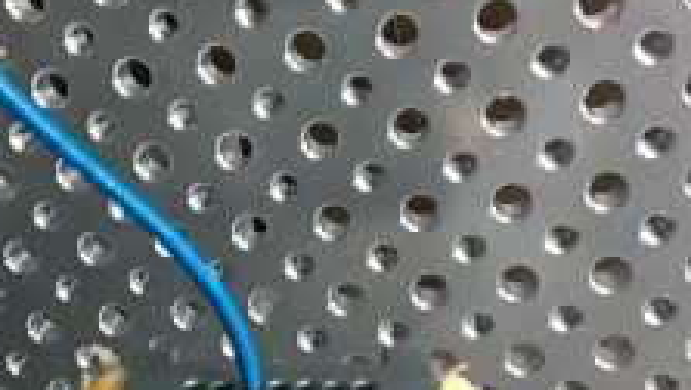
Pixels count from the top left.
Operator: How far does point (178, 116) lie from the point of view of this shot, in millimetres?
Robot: 216 millimetres.
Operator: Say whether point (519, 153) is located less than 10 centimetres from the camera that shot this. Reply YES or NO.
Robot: NO.
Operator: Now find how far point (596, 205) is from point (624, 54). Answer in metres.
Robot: 0.033 metres.
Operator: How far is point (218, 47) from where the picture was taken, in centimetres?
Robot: 21.2 centimetres.
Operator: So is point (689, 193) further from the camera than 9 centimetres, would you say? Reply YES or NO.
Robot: YES.
